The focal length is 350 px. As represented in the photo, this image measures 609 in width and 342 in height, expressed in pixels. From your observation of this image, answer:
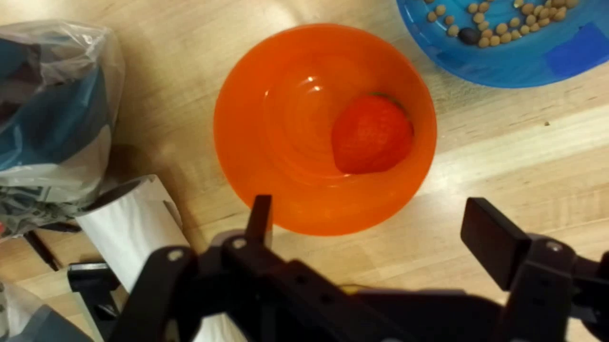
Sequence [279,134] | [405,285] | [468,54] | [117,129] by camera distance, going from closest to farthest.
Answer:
[468,54] < [279,134] < [117,129] < [405,285]

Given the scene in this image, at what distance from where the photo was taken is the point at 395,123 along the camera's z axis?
19.3 cm

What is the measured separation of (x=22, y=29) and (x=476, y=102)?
0.267m

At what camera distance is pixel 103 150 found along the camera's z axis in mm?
215

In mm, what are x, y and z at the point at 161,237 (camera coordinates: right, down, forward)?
(-101, 46, 246)

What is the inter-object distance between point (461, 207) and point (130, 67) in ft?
0.814

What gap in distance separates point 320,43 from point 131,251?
18.3cm

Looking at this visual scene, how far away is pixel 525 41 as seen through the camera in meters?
0.194

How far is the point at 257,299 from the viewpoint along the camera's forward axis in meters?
0.096

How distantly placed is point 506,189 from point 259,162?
16.8 cm

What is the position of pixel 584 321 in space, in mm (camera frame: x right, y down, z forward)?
(92, 49, 115)

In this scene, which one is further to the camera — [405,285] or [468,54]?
[405,285]

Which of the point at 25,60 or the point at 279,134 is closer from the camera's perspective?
the point at 25,60

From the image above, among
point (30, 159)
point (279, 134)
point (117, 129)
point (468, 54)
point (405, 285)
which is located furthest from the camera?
point (405, 285)

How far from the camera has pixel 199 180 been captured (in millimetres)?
268

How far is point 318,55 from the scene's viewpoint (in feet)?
0.681

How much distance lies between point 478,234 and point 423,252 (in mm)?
127

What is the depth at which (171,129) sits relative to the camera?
0.253m

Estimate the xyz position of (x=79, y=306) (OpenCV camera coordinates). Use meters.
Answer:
(-0.213, 0.127, 0.330)

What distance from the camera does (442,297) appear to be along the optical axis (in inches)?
3.69

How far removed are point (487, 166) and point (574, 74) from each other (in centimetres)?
8.3

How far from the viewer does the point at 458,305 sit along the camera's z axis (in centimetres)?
9.0

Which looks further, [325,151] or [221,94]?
[325,151]
